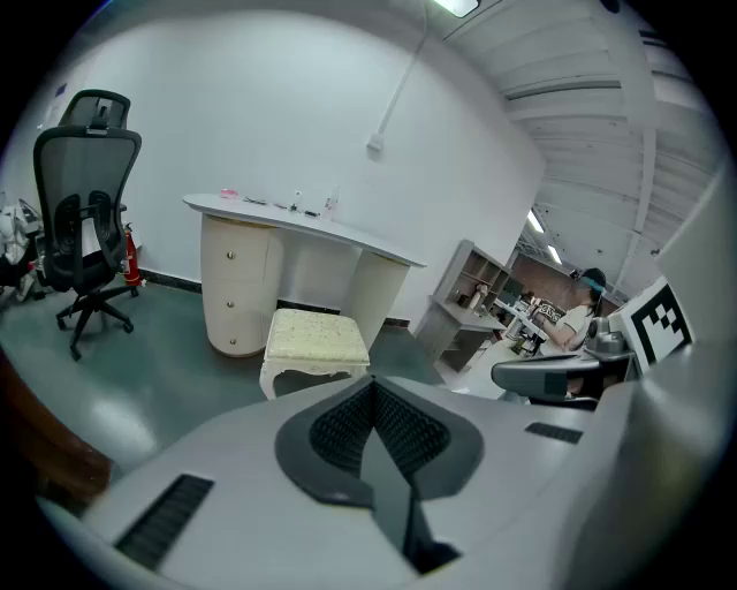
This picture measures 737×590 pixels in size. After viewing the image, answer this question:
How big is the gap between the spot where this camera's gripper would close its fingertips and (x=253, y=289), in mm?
710

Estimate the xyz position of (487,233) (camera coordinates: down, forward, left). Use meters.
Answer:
(-0.549, 1.353, -1.077)

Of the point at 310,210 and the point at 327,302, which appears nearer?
the point at 310,210

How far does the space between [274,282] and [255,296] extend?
11.7 centimetres

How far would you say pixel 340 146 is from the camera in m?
0.809

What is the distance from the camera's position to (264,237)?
55.7 cm

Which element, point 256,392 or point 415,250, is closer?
point 256,392

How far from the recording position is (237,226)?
0.470 m

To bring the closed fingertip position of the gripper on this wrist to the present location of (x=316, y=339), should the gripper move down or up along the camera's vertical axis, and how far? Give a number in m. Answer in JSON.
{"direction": "down", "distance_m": 0.099}

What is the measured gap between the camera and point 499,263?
4.437 ft

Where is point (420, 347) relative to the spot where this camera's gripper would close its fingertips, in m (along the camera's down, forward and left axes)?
(0.415, 1.327, -0.442)

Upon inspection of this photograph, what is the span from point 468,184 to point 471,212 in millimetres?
224

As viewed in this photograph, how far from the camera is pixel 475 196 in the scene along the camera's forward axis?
3.798 ft

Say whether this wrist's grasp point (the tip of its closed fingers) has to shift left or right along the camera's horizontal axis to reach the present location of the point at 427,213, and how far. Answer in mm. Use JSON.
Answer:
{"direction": "right", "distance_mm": 411}

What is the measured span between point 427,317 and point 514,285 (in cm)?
240.4

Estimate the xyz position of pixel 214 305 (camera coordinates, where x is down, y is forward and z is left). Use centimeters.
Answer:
(5.1, 58.1, 64.0)

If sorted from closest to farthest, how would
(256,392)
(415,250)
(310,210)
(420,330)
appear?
1. (256,392)
2. (310,210)
3. (415,250)
4. (420,330)

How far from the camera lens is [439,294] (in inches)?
56.78

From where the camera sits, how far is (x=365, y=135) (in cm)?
80.8

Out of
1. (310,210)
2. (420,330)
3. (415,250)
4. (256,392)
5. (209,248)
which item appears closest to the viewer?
(209,248)

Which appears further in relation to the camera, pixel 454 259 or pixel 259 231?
pixel 454 259

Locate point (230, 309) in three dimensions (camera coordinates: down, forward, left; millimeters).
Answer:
(65, 603, 568)

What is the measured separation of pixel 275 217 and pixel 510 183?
190.2cm

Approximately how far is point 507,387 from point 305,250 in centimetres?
112.0

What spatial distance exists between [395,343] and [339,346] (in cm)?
87.9

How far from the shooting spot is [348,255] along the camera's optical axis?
1.134m

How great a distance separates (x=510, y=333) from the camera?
9.943 feet
